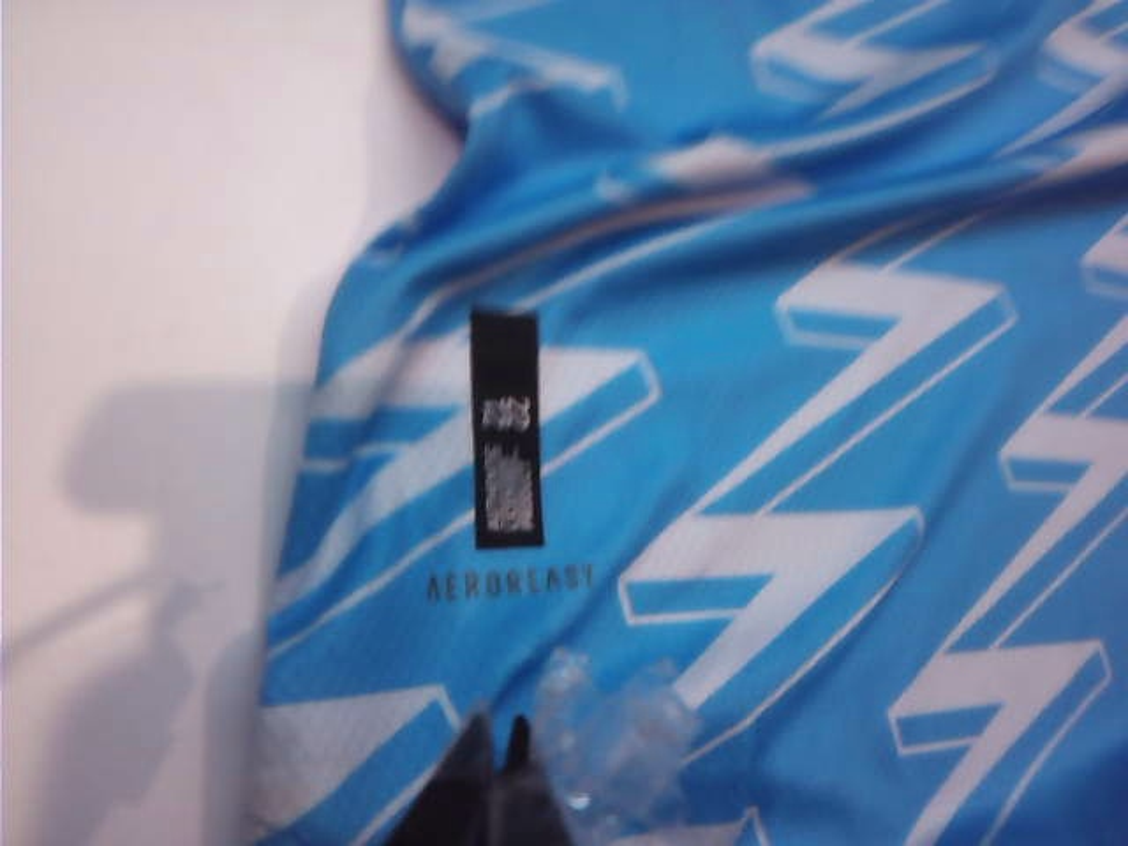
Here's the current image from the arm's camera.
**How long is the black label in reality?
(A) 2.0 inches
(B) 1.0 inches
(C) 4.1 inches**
A

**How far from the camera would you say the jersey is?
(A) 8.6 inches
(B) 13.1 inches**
A

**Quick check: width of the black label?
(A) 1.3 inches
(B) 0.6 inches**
B

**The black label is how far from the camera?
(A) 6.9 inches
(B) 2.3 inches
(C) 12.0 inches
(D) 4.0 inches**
A

